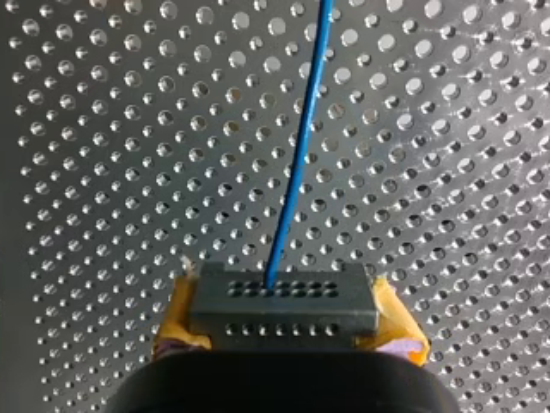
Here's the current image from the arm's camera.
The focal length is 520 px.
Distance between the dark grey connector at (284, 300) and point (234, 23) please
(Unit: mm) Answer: Around 210 millimeters
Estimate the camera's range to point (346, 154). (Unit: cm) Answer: Around 31.0 centimeters
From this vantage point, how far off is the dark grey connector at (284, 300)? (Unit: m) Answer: Around 0.117 meters
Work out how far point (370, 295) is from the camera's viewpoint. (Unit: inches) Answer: Around 4.7 inches
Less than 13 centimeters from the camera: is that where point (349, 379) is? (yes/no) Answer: Yes
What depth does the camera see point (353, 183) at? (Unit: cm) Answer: Around 32.0 centimeters
